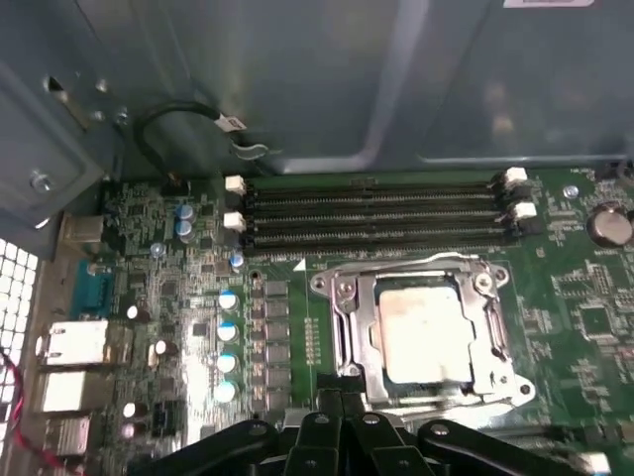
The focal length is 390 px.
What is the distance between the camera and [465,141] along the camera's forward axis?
0.670ft

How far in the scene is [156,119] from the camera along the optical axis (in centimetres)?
17.0

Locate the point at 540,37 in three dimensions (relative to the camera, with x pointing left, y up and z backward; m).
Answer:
(-0.083, 0.076, -0.143)

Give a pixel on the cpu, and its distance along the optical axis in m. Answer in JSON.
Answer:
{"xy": [425, 332], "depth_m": 0.187}

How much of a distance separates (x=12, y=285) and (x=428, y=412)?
0.592 ft

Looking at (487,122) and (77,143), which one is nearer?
(77,143)

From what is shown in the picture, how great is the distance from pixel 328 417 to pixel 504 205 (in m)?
0.154

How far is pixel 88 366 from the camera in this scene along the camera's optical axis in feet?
0.527

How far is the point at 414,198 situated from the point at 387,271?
0.152ft

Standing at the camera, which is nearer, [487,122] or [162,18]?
[162,18]

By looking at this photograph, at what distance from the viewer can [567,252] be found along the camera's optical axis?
212mm

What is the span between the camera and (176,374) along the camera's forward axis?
0.604ft

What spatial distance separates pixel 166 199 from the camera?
0.215 meters

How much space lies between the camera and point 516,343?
195 millimetres

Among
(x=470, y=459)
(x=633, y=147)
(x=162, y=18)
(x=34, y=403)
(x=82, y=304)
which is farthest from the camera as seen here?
(x=633, y=147)

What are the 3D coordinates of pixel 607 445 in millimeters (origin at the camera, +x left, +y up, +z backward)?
(-135, -94, -180)

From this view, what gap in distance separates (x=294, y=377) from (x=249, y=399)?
0.076 feet

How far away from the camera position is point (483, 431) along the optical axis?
0.585 feet
